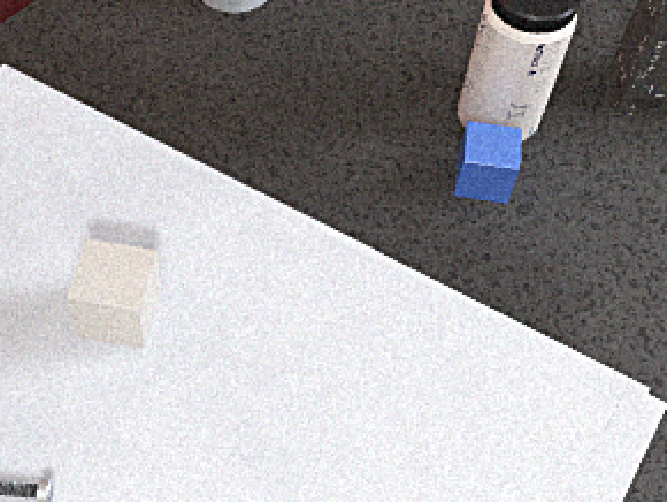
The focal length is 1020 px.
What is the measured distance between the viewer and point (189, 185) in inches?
19.06

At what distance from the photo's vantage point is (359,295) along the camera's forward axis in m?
0.455

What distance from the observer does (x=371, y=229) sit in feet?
2.452

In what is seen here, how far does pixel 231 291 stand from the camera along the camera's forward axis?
451mm

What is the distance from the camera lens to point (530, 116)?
77.8 cm

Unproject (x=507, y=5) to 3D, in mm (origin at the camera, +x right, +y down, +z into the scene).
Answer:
(114, -162, 707)

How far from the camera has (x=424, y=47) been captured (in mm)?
861

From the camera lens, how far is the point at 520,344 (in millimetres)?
448

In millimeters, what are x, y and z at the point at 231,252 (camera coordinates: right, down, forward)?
(-47, 1, 463)

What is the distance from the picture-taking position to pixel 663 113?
2.725 feet

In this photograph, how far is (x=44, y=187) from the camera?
1.563 feet
